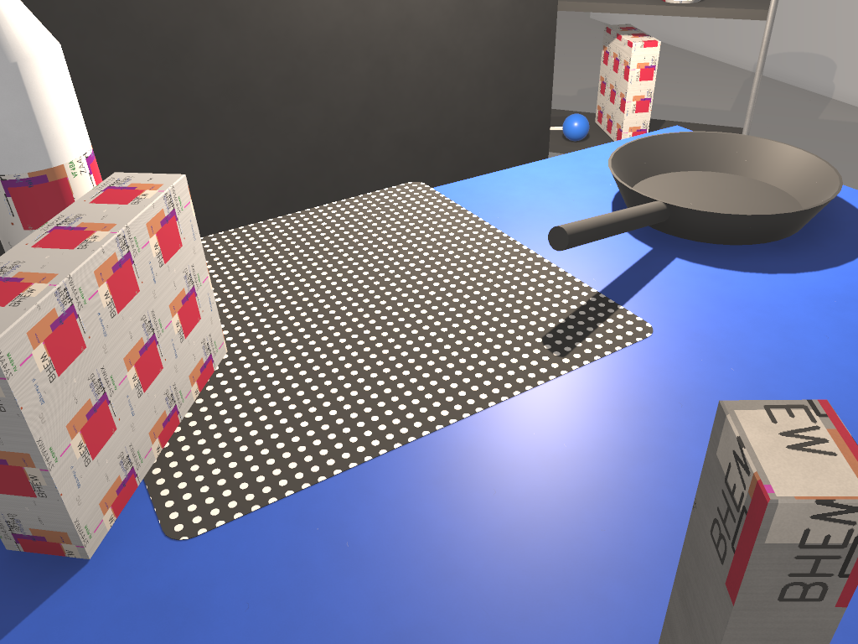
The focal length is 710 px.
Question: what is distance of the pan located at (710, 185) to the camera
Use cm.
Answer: 83.9 cm

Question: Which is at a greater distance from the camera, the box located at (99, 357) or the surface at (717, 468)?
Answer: the box located at (99, 357)

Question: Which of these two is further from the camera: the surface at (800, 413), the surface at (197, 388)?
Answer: the surface at (197, 388)

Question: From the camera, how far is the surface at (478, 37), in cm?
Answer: 115.0 cm

